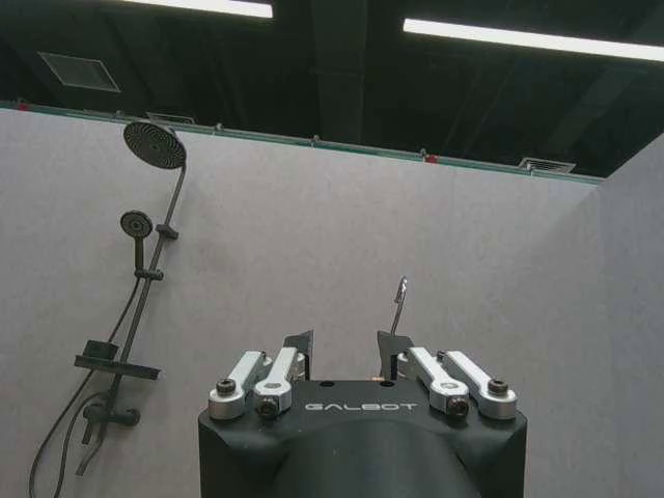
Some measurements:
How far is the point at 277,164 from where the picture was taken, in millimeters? About 1807mm.
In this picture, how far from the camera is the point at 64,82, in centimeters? Depth: 410.7cm.
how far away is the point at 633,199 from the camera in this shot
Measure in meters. The depth is 1.527m.
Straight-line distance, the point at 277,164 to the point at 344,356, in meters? Approximately 0.879m.
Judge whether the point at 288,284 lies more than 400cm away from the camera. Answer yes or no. No
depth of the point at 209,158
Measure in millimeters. Around 1823mm.
